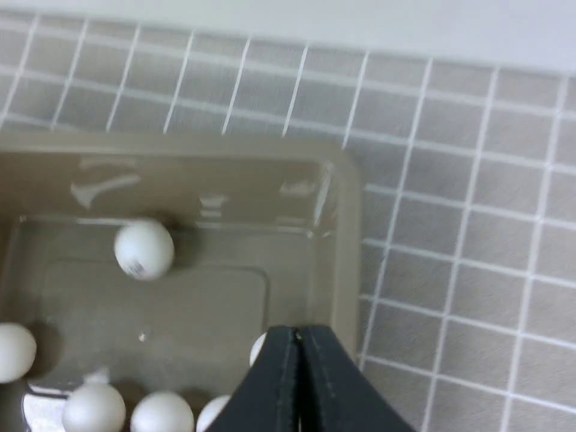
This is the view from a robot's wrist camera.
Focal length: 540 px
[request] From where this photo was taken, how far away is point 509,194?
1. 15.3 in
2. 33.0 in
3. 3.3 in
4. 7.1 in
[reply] 1
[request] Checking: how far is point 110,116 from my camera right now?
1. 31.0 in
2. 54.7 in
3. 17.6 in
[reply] 3
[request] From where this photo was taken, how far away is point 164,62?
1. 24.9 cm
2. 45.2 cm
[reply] 2
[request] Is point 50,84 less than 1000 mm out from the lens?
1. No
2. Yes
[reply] 2
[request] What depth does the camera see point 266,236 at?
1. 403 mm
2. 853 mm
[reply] 1
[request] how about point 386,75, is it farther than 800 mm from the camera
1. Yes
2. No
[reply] 2
